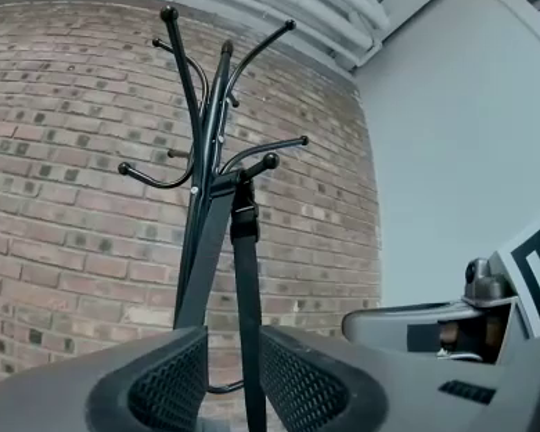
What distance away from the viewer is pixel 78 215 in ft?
1.374

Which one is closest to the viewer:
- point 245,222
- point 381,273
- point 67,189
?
point 245,222

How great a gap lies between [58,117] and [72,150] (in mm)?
146

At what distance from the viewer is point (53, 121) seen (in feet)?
1.349

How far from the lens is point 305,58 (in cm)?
113.1

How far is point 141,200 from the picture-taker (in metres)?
0.520

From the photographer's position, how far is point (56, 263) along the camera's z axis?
0.362m

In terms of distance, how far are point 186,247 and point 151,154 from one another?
44.5cm

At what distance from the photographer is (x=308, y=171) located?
2.855 feet

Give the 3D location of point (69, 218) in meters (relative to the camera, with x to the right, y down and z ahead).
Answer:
(-0.527, -0.001, 0.405)

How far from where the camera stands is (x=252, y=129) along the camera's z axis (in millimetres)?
777

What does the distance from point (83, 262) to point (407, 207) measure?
130.2 cm

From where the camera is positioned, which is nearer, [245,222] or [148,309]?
[245,222]

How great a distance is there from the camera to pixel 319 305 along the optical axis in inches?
29.51

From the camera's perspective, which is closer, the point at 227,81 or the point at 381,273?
the point at 227,81

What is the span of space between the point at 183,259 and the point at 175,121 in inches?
22.05

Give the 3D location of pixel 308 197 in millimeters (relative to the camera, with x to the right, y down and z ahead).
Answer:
(152, -74, 835)

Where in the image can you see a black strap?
(248, 319)
